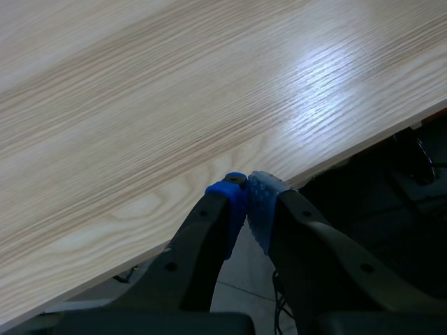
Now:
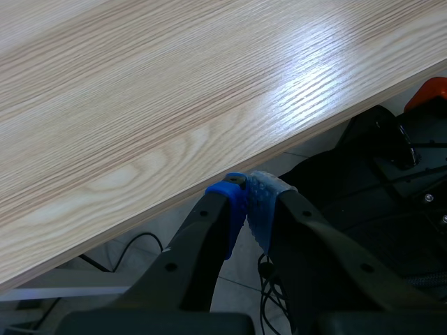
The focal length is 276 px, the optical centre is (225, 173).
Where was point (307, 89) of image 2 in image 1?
[329, 117]
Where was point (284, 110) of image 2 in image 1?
[306, 138]
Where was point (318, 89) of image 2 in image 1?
[341, 117]
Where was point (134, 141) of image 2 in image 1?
[157, 168]
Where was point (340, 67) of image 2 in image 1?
[362, 94]
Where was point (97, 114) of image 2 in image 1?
[120, 140]
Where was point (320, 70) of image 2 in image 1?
[342, 97]
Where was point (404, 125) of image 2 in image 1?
[423, 140]
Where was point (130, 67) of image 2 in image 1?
[152, 93]
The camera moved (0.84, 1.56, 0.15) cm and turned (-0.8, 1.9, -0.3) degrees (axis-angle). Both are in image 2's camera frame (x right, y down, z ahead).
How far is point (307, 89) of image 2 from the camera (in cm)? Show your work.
Match in image 1: (329, 117)
Lens distortion: small
Without the rotation = (329, 117) rotated by (0.8, -1.9, 0.3) degrees = (319, 114)
Disparity in y = 114 − 89 = 25 px
Pixels from centre = 114 − 173 = -59 px
Depth = (focal length × move down − pixels from centre × move ahead) ÷ disparity = (276 × 1.56 − (-59) × 0.15) ÷ 25 = (430.56 − (-8.85)) ÷ 25 = 439.41 ÷ 25 = 17.6 cm
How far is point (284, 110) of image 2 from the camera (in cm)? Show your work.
Match in image 1: (306, 138)
Lens distortion: small
Without the rotation = (306, 138) rotated by (0.8, -1.9, 0.3) degrees = (296, 135)
Disparity in y = 135 − 110 = 25 px
Pixels from centre = 135 − 173 = -38 px
Depth = (focal length × move down − pixels from centre × move ahead) ÷ disparity = (276 × 1.56 − (-38) × 0.15) ÷ 25 = (430.56 − (-5.7)) ÷ 25 = 436.26 ÷ 25 = 17.5 cm
